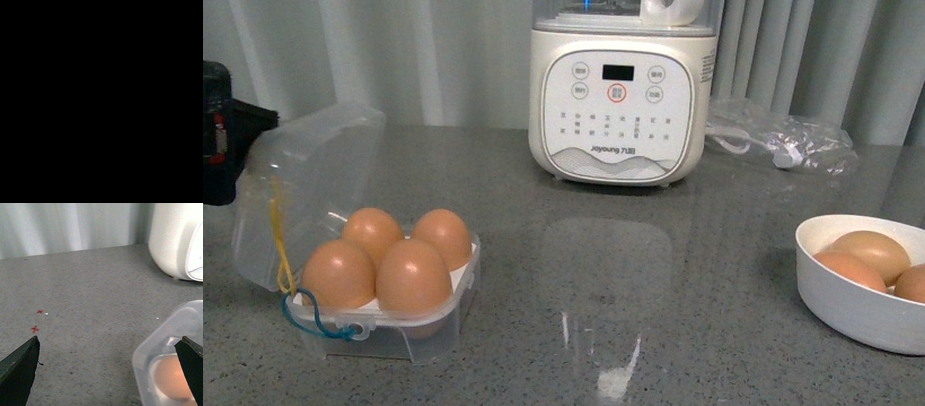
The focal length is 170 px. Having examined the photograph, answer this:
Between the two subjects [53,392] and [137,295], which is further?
[137,295]

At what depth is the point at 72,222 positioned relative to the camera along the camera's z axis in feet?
1.67

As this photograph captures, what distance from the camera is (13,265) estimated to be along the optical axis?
0.51 metres

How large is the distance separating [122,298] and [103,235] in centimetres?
28.7

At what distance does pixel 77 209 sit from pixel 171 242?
0.991ft

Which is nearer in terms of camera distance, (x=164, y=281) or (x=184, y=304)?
(x=184, y=304)

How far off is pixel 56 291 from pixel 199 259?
0.954ft

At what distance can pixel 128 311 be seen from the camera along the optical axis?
1.032 ft

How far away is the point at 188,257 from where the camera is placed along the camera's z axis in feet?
1.03

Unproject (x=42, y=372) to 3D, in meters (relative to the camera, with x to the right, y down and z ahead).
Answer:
(-0.080, 0.093, 0.226)

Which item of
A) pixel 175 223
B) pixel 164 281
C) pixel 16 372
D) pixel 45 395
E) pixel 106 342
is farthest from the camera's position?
pixel 164 281

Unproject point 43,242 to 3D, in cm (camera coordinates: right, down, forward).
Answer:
(-18.7, -20.1, 53.6)

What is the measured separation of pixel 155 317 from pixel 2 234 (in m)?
0.51

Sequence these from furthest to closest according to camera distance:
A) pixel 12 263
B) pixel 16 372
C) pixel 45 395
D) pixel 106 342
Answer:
pixel 12 263 → pixel 106 342 → pixel 45 395 → pixel 16 372

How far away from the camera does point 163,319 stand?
295 mm

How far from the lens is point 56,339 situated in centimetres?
27.0

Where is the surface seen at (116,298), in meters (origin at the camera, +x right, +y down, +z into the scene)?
(0.031, -0.013, 0.346)

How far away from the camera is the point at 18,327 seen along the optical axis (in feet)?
0.97

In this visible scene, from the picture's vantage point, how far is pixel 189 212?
0.940 ft

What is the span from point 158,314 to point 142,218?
353mm

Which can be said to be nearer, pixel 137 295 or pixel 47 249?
pixel 137 295

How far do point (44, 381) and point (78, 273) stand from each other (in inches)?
11.39

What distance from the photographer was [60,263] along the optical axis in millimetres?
495
